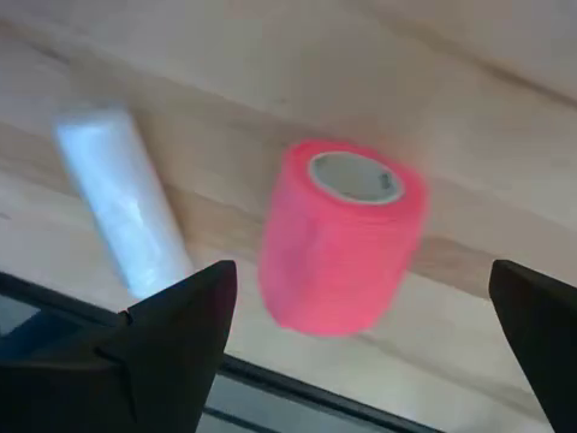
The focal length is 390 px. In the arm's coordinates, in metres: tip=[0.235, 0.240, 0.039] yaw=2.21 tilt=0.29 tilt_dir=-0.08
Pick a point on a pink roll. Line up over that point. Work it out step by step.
Pink roll: pixel (339, 235)
Spot straight below the gripper: (379, 269)
Offset right in the picture ~ -0.011 m
Offset up in the picture ~ 0.013 m
Picture right, in the arm's axes = (cos(yaw), sin(yaw)) = (cos(2.21), sin(2.21)) = (-0.597, 0.803)
Picture up, in the arm's axes = (-sin(yaw), cos(yaw)) = (-0.803, -0.597)
Move = offset right * picture right + offset up * picture up = -0.011 * (-0.597, 0.803) + 0.013 * (-0.803, -0.597) = (-0.004, -0.017) m
Target = tip + move = (0.235, 0.240) + (-0.004, -0.017) = (0.231, 0.223) m
Distance to move = sqrt((-0.004)**2 + (-0.017)**2) = 0.017 m
Lined up before the move (within 0.02 m)? 0.017 < 0.02, so yes
